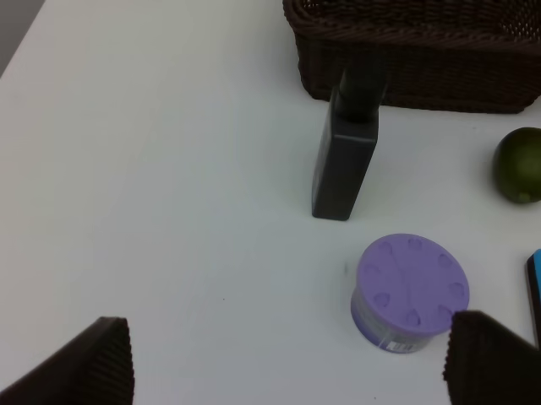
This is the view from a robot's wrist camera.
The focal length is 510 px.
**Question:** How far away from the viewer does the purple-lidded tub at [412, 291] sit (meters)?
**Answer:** approximately 0.35 meters

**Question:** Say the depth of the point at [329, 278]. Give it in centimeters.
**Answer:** approximately 41 centimeters

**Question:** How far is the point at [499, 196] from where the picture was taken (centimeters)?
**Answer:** approximately 48 centimeters

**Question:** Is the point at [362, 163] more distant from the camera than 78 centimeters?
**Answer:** no

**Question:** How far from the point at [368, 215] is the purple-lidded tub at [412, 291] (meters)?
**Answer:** approximately 0.11 meters

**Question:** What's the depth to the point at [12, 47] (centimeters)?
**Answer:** approximately 56 centimeters

